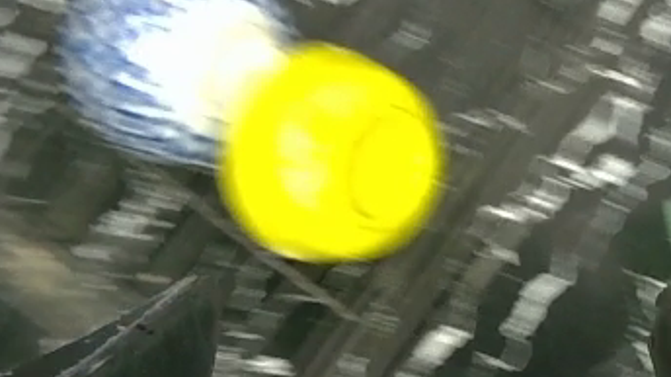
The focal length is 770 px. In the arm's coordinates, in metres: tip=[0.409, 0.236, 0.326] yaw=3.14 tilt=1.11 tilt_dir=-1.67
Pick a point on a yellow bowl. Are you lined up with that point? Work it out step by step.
Yellow bowl: pixel (332, 165)
Where the gripper would land, going straight down: (335, 355)
Gap right in the image ≈ -0.009 m
Gap up in the image ≈ 0.083 m
Image right, in the arm's axes = (cos(yaw), sin(yaw)) = (cos(3.14), sin(3.14)) = (-1.000, 0.002)
Image up, in the arm's axes = (-sin(yaw), cos(yaw)) = (-0.002, -1.000)
Move = gap right × image right + gap up × image up = -0.009 × (-1.000, 0.002) + 0.083 × (-0.002, -1.000) = (0.009, -0.083) m
Target = tip + move = (0.409, 0.236) + (0.009, -0.083) = (0.418, 0.153) m
Length of the move = √(0.009² + (-0.083)²) = 0.083 m
Lined up (within 0.02 m)? 0.083 ≥ 0.02, so no
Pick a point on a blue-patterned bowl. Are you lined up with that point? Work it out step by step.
Blue-patterned bowl: pixel (170, 28)
Where the gripper would land, going straight down: (335, 355)
Gap right in the image ≈ -0.085 m
Gap up in the image ≈ 0.145 m
Image right, in the arm's axes = (cos(yaw), sin(yaw)) = (cos(3.14), sin(3.14)) = (-1.000, 0.002)
Image up, in the arm's axes = (-sin(yaw), cos(yaw)) = (-0.002, -1.000)
Move = gap right × image right + gap up × image up = -0.085 × (-1.000, 0.002) + 0.145 × (-0.002, -1.000) = (0.085, -0.145) m
Target = tip + move = (0.409, 0.236) + (0.085, -0.145) = (0.494, 0.091) m
Length of the move = √(0.085² + (-0.145)²) = 0.168 m
Lined up (within 0.02 m)? 0.168 ≥ 0.02, so no
